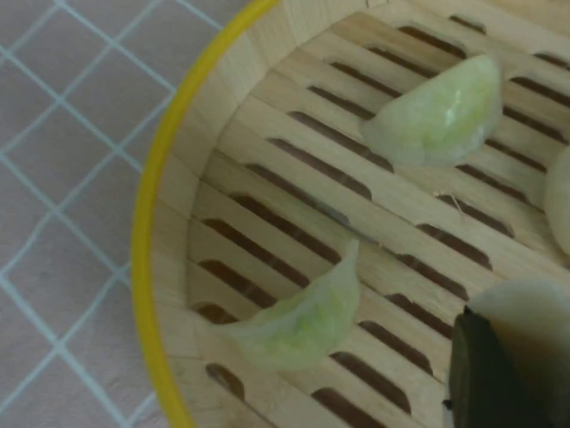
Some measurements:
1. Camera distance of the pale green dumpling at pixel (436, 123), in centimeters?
approx. 18.7 cm
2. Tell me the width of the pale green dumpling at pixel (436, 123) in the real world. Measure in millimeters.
approx. 31 mm
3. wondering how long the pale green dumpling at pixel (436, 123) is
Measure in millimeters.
approx. 49 mm
